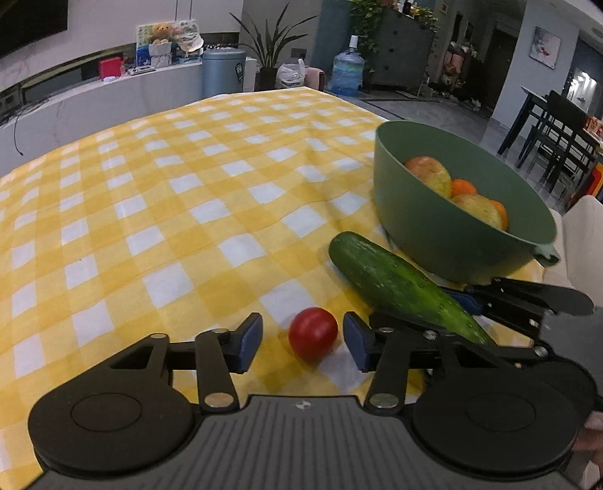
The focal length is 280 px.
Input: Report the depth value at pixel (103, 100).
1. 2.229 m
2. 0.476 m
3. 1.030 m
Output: 3
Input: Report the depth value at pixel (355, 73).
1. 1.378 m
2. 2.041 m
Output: 2
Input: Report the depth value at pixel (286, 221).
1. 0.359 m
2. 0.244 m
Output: 2
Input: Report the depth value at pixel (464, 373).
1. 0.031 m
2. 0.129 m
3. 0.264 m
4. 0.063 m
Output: 4
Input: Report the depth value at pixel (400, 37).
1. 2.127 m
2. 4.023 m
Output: 1
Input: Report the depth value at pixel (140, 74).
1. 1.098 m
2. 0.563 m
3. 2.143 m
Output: 1
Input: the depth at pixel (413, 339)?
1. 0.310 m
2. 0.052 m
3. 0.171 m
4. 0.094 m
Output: 4
